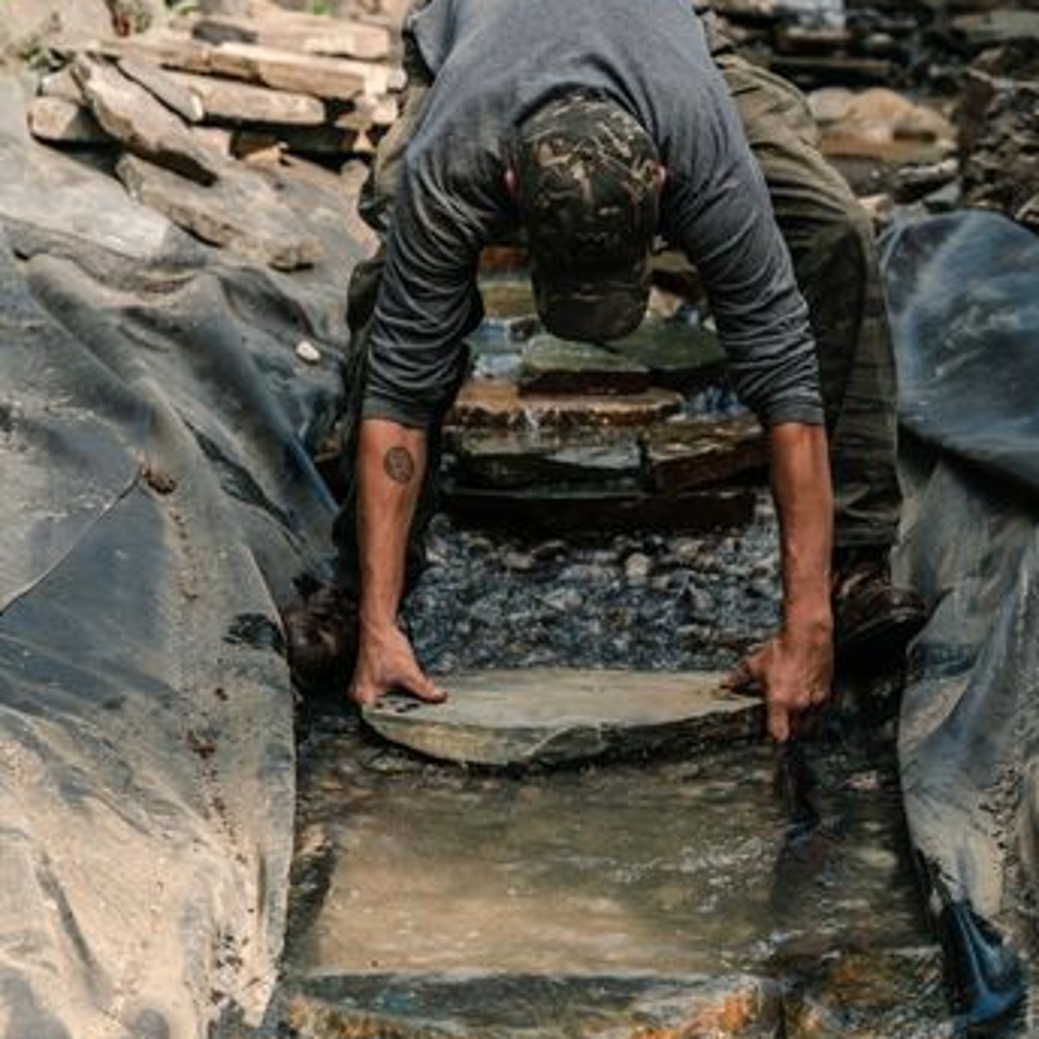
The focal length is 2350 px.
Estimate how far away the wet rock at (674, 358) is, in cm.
660.2
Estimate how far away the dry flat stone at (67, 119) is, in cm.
686.3
